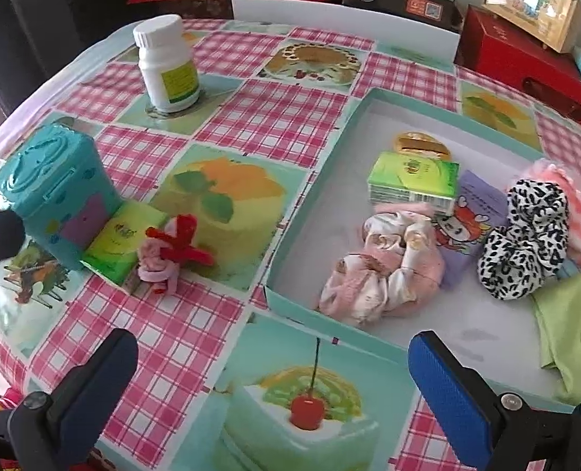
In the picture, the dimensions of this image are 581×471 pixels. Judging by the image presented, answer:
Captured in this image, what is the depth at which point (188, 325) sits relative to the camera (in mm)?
196

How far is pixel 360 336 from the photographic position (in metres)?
0.166

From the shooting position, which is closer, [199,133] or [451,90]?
[199,133]

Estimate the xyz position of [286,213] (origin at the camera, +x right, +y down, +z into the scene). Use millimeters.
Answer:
(-3, -17, 242)

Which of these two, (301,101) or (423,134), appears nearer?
(423,134)

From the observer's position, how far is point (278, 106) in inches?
12.64

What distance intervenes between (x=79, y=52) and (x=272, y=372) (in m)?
0.906

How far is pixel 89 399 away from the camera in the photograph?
6.7 centimetres

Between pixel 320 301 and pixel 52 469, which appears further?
pixel 320 301

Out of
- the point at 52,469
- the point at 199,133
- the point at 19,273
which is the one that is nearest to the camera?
the point at 52,469

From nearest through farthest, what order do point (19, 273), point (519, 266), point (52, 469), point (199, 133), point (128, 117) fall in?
1. point (52, 469)
2. point (519, 266)
3. point (19, 273)
4. point (199, 133)
5. point (128, 117)

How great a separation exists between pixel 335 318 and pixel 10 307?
0.852 feet

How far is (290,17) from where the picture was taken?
0.472 meters

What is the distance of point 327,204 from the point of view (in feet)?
0.794

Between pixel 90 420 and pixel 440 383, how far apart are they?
0.100 m

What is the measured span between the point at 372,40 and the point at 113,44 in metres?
0.443

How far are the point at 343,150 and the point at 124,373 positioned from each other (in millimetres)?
232

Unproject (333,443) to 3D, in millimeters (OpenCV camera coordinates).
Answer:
(25, 116, 154)

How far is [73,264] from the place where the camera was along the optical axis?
0.679 feet

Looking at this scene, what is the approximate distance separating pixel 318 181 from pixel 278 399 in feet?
0.481

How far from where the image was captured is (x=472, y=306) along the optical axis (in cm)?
19.5

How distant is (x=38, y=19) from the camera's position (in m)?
0.557

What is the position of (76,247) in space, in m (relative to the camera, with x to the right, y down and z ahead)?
(-0.155, 0.009, 0.200)
